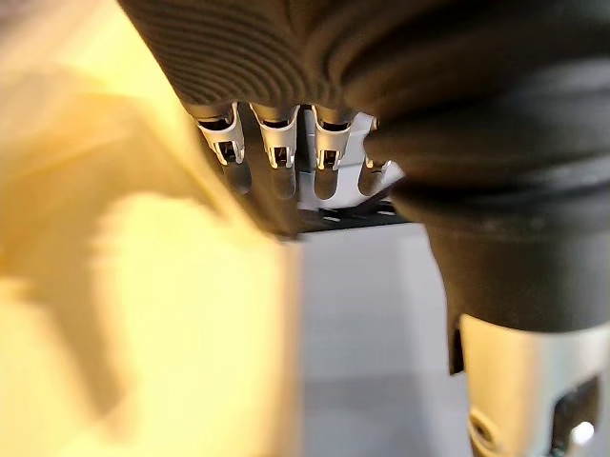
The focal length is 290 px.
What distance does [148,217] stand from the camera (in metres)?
0.160

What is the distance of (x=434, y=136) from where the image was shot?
5.2cm

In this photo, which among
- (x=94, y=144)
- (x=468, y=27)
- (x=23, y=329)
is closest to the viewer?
(x=468, y=27)

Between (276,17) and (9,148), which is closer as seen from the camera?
(276,17)

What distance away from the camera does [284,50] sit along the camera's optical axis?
0.207 ft

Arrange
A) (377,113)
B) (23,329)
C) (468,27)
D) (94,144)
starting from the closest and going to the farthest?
(468,27) → (377,113) → (23,329) → (94,144)

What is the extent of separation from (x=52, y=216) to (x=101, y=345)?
64 mm

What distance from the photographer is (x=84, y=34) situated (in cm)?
13.7

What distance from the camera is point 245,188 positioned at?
0.153m

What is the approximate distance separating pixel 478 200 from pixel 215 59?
0.068m

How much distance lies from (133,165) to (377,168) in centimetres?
13.1

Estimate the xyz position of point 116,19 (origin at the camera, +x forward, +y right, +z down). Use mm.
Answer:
(146, -102, -113)

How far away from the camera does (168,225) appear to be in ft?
0.548

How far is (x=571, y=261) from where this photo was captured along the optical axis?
4.7 cm

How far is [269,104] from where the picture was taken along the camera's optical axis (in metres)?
0.089

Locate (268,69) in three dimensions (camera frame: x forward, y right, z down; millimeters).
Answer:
(72, -12, -42)

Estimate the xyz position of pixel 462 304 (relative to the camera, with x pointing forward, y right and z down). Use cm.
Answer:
(6.3, 3.2, 1.4)

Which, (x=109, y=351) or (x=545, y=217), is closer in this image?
(x=545, y=217)

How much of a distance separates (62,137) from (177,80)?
3.85 inches

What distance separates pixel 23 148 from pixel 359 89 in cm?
15.3

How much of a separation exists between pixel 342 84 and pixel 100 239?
14.2 cm

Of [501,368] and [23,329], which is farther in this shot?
[23,329]

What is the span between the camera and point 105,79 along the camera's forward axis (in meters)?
0.145
